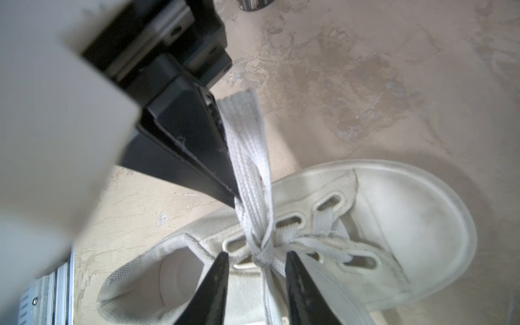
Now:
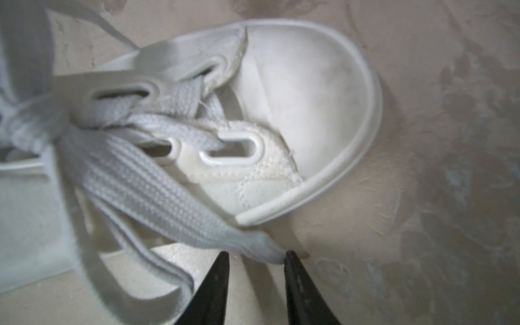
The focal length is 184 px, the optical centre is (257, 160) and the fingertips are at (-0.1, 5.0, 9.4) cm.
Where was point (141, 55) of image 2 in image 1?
[285, 184]
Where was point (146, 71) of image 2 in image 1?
[295, 202]
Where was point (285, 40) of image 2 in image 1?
[387, 186]
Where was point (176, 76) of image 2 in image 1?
[313, 205]
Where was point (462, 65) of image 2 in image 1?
out of view
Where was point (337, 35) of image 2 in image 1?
[428, 182]
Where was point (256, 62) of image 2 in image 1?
[367, 200]
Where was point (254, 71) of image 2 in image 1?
[365, 205]
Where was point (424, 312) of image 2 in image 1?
out of view
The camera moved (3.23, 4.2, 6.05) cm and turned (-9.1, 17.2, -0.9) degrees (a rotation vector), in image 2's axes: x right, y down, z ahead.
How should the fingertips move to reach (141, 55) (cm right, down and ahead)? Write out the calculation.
Same point in image 1: (285, 184)
Lens distortion: small
With the camera's turn undone = (285, 184) rotated by (9.1, -17.2, 0.9) degrees = (229, 154)
Disparity in y = 154 - 55 = 99 px
Pixels from centre = 154 - 160 = -6 px
Depth = (focal length * move down - pixels from centre * move ahead) / disparity = (184 * 4.2 - (-6) * 6.05) / 99 = (772.8 - (-36.3)) / 99 = 809.1 / 99 = 8.2 cm
Right of the camera ≈ -5.2 cm
Down from the camera ≈ -4.4 cm
From the fingertips = (right, down, depth) - fingertips = (-5.2, -4.4, 8.2) - (-0.1, 5.0, 9.4) = (-5.1, -9.4, -1.2) cm
Between the fingers? no
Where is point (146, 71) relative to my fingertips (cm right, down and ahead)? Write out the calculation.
Same point in image 1: (295, 202)
Lens distortion: small, but non-square pixels can throw off triangulation
Estimated depth ≈ 7.8 cm
Right of the camera ≈ -4.7 cm
Down from the camera ≈ -3.5 cm
From the fingertips = (right, down, depth) - fingertips = (-4.7, -3.5, 7.8) - (-0.1, 5.0, 9.4) = (-4.6, -8.5, -1.6) cm
Between the fingers? no
